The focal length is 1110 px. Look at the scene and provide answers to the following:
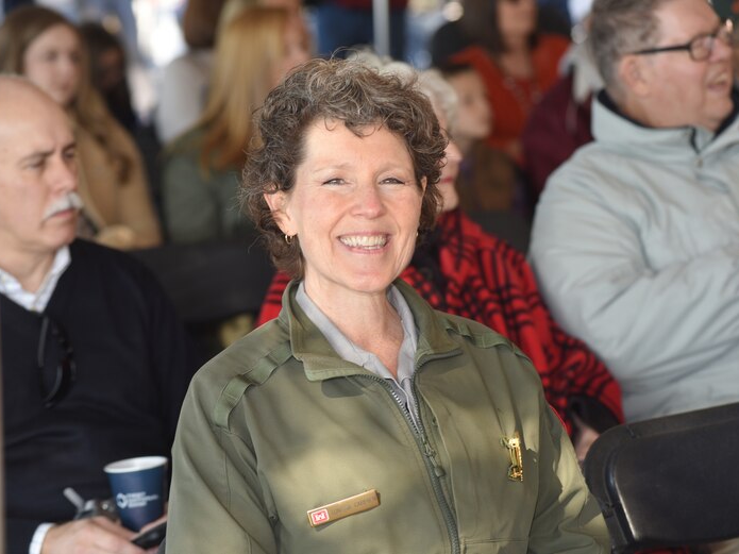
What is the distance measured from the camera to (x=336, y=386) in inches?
72.1

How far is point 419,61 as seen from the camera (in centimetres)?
746

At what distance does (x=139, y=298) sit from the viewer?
9.08ft

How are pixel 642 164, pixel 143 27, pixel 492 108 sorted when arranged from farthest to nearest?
pixel 143 27 > pixel 492 108 > pixel 642 164

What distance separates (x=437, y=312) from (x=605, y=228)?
3.16ft

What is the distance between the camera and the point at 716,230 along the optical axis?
2.94 m

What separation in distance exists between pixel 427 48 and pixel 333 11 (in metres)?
0.72

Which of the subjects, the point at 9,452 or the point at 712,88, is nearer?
the point at 9,452

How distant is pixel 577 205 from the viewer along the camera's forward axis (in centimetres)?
296

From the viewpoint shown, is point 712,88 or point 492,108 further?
point 492,108

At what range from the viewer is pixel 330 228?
194cm

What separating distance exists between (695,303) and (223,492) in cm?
150

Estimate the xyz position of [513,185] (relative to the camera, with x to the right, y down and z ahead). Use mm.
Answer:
(604, -384, 4671)

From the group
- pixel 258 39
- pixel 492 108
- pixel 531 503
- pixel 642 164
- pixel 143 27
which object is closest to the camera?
pixel 531 503

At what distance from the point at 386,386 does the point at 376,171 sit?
1.23ft

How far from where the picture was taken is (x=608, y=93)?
324cm

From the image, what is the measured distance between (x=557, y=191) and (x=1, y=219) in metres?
1.44

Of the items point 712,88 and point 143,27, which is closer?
point 712,88

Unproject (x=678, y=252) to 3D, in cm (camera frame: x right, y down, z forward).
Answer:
(82, -6, 292)

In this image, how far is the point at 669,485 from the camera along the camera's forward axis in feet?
7.23

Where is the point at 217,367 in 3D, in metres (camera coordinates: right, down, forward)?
(-0.25, 0.15, 1.82)

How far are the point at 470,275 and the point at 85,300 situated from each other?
95cm

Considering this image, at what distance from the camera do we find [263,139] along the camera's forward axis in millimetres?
2030
